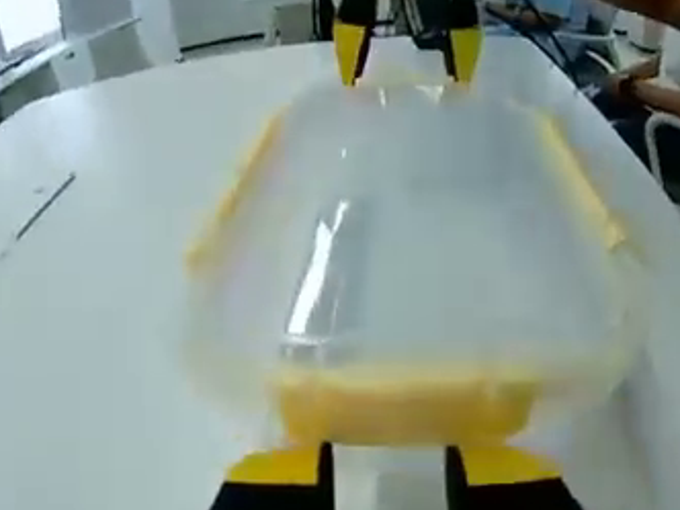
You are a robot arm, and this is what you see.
further back: the spot at pixel (19, 179) or the white table near (25, 365): the spot at pixel (19, 179)
further back: the spot at pixel (375, 52) or the spot at pixel (117, 236): the spot at pixel (375, 52)
further back: the spot at pixel (29, 101) or the spot at pixel (271, 93): the spot at pixel (29, 101)
further back: the spot at pixel (115, 37) or the spot at pixel (379, 207): the spot at pixel (115, 37)
straight-line distance the white table near (25, 365) to the spot at pixel (117, 236): 0.128 m
d(the spot at pixel (379, 207), the spot at pixel (271, 93)): 0.310 m
